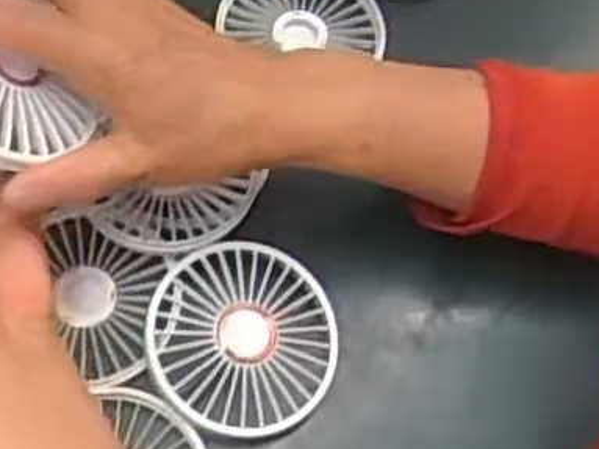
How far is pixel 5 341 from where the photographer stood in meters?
0.38

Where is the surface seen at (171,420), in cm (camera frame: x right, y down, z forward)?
(-5.7, 8.6, 46.7)

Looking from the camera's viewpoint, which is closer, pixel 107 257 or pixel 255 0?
pixel 107 257

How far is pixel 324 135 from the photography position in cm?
42.6

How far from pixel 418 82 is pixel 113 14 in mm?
138

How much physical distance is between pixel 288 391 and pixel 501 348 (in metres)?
0.11

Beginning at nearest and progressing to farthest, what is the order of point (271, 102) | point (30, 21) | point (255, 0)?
point (30, 21), point (271, 102), point (255, 0)

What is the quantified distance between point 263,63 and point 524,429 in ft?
0.69

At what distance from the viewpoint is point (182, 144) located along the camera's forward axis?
16.13 inches

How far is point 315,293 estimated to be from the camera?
1.622 feet

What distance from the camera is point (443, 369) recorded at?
0.50 m

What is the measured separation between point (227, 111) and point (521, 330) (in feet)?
0.63

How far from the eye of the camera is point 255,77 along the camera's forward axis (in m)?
0.41

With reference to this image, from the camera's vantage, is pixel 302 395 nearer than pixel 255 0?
Yes

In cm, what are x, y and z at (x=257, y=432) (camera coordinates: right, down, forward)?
(-1.9, 9.1, 46.6)

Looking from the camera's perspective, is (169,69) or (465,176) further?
(465,176)

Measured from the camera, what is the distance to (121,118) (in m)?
0.40

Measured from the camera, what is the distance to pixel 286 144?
1.388 feet

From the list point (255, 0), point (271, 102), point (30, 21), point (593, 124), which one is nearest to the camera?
point (30, 21)

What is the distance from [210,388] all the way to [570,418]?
16.8 centimetres

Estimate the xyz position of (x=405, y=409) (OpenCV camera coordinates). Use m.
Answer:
(0.048, 0.084, 0.491)

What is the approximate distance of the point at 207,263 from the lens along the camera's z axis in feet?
1.59

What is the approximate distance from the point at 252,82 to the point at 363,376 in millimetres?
156
